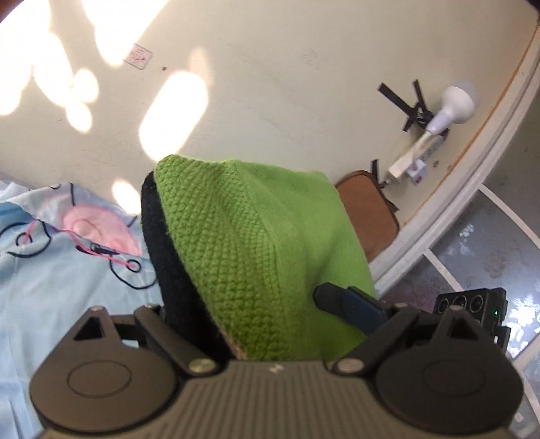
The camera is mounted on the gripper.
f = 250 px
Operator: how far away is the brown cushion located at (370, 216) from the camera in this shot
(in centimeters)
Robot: About 54.0 centimeters from the camera.
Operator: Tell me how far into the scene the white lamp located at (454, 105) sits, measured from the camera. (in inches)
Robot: Roughly 13.6 inches.
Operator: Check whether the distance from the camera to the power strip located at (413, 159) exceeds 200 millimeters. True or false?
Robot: true
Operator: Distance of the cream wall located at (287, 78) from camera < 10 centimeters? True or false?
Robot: false
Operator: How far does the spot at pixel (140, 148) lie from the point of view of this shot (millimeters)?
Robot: Somewhere near 279 millimeters.
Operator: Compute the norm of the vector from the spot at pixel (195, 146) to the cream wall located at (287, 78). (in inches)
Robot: Estimated: 6.1 inches.
